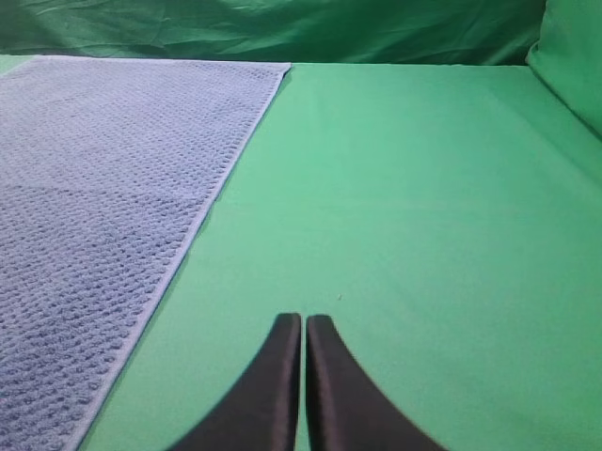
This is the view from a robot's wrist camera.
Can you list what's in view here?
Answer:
Green surface, speckled grey area, green backdrop, two dark gripper fingers
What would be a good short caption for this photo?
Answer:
Two dark gripper fingers reach over a plain green surface beside a speckled grey area.
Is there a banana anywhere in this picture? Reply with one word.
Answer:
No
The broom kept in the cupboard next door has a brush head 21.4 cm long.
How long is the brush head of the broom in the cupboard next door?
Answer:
The broom's brush head is 21.4 cm long.
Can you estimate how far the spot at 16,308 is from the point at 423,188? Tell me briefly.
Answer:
Somewhere around 31.8 centimeters.
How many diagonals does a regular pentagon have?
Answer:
A regular pentagon has five diagonals.
